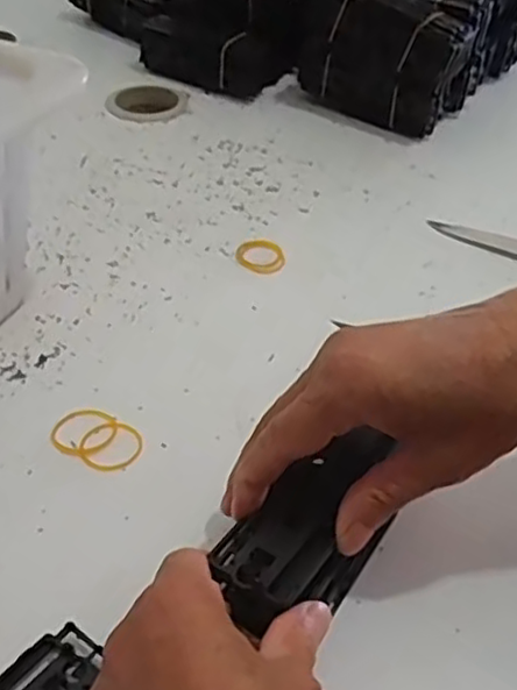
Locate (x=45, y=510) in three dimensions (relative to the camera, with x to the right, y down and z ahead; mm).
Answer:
(-98, 76, 346)

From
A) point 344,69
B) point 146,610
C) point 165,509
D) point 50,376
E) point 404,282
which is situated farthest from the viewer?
point 344,69

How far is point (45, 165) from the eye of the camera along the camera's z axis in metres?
0.591

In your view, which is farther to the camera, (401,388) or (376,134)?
(376,134)

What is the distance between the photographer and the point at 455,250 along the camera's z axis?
1.724 ft

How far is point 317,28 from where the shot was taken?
0.647 meters

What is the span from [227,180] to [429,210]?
149 millimetres

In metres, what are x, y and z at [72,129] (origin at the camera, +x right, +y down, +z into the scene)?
(-0.154, -0.178, 0.633)

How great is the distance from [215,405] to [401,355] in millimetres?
152

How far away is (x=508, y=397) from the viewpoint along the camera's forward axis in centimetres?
26.9

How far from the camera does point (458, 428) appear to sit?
0.275 metres

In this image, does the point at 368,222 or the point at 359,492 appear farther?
the point at 368,222

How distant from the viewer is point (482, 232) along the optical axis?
54.2 cm

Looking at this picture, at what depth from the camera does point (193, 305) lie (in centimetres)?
46.7

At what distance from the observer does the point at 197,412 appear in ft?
1.309

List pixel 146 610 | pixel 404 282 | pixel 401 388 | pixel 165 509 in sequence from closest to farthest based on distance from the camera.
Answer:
pixel 146 610 < pixel 401 388 < pixel 165 509 < pixel 404 282

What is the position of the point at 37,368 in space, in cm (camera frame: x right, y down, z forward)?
(-12.2, 1.3, 41.8)

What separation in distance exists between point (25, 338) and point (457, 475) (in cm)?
26.2

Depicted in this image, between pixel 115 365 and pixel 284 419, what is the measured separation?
0.163 metres

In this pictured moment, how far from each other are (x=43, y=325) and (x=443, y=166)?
33.9cm

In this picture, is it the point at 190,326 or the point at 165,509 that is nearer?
the point at 165,509

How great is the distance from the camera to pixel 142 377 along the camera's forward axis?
0.417m

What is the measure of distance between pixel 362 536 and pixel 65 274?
27.6 cm
